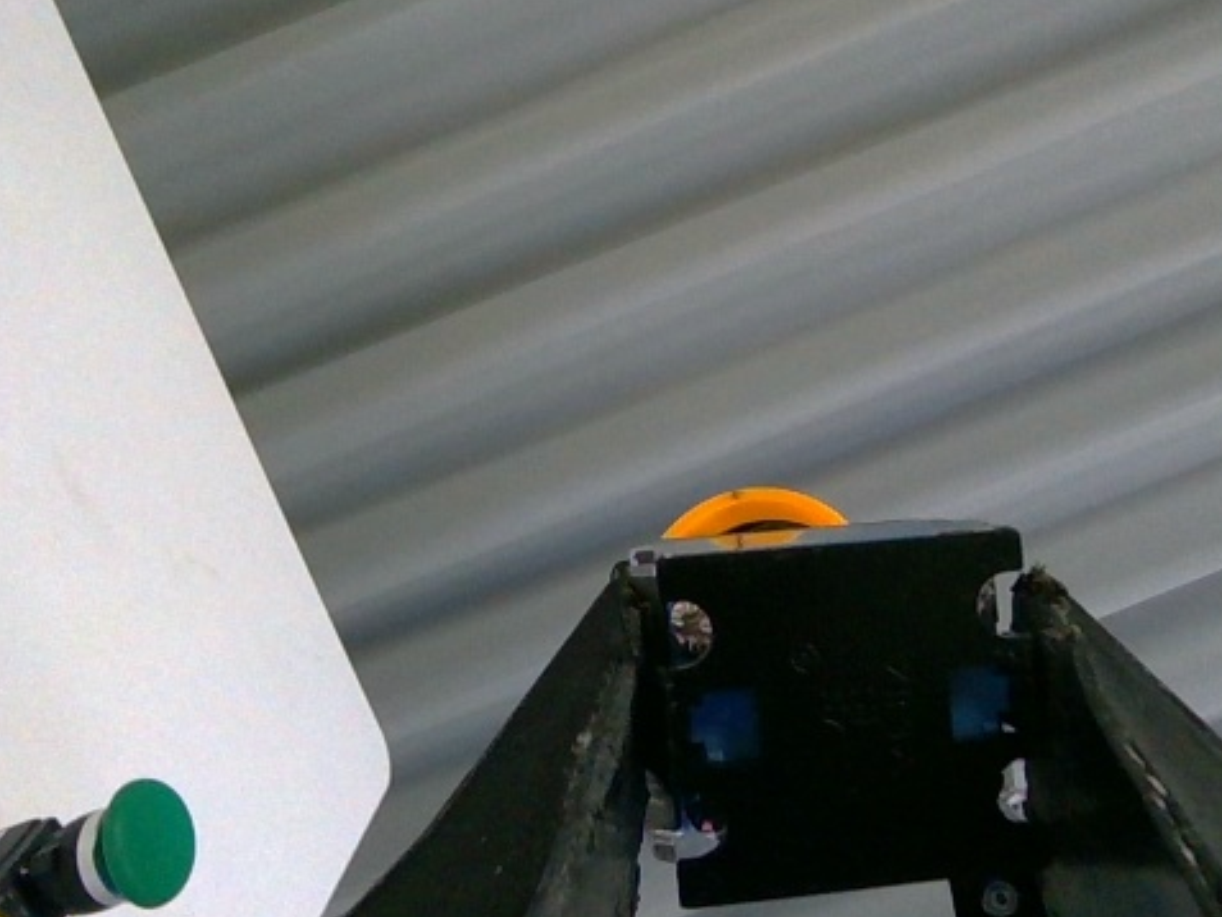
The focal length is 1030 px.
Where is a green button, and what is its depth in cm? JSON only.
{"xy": [108, 849], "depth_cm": 30.8}
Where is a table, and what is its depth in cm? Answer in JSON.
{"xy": [62, 418], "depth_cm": 50.4}
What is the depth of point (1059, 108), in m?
0.86
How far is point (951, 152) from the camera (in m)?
0.86
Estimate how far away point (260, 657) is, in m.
0.64
